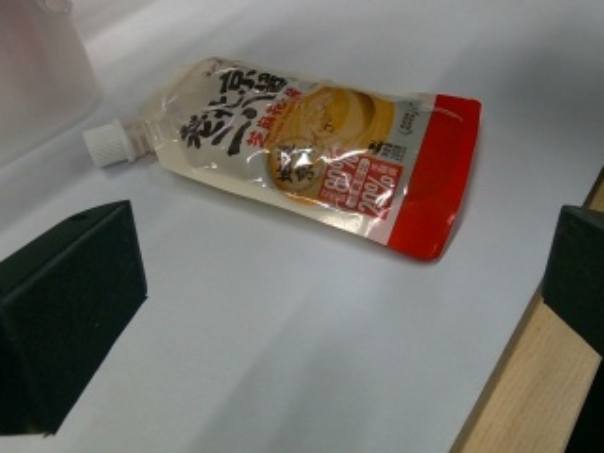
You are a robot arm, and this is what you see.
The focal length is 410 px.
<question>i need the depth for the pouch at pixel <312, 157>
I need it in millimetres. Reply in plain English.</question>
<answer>The z-distance from the camera to the pouch at pixel <312, 157> is 173 millimetres.</answer>
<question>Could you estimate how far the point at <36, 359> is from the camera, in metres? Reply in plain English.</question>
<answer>The camera sees the point at <36, 359> at a depth of 0.062 metres.</answer>
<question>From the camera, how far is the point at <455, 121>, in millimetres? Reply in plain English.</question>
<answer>Measured from the camera, the point at <455, 121> is 178 millimetres away.</answer>
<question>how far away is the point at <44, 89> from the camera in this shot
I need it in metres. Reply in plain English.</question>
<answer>Along the camera's viewing axis, the point at <44, 89> is 0.195 metres out.</answer>
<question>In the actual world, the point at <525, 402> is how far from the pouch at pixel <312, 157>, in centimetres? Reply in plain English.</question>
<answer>The estimated distance from the pouch at pixel <312, 157> to the point at <525, 402> is 11.8 centimetres.</answer>
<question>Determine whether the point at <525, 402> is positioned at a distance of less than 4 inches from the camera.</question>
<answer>no</answer>
